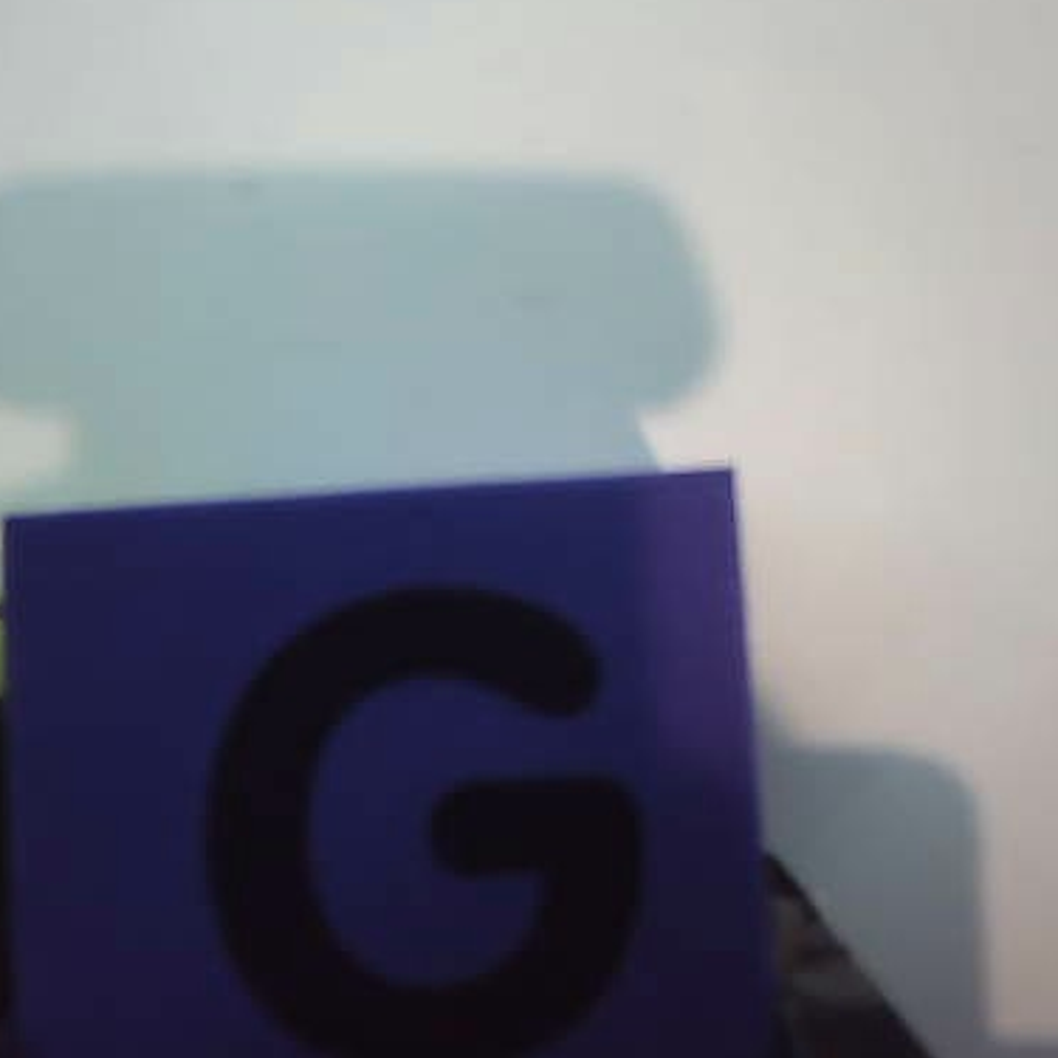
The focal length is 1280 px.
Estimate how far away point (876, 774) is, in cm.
13.5
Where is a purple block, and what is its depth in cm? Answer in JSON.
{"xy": [382, 782], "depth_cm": 8.2}
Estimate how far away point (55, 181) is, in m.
0.14
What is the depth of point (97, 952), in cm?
8.0
